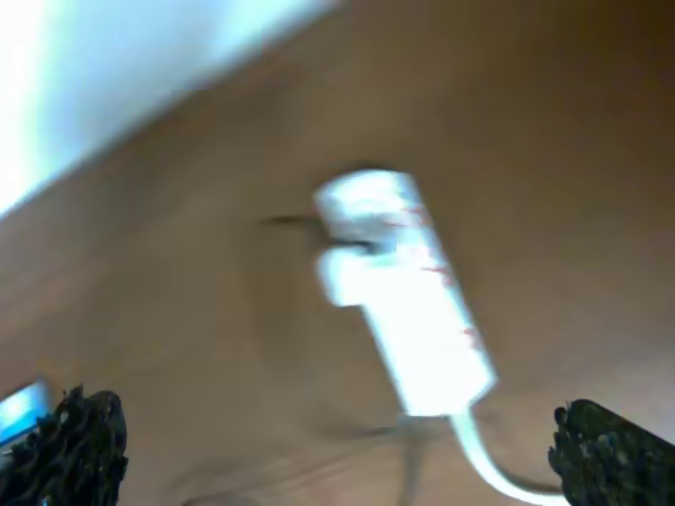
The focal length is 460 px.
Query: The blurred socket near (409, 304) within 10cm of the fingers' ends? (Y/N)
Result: N
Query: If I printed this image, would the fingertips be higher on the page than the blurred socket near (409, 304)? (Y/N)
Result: N
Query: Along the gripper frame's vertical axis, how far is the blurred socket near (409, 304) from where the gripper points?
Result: 12.3cm down
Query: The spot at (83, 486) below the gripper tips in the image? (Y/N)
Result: Y
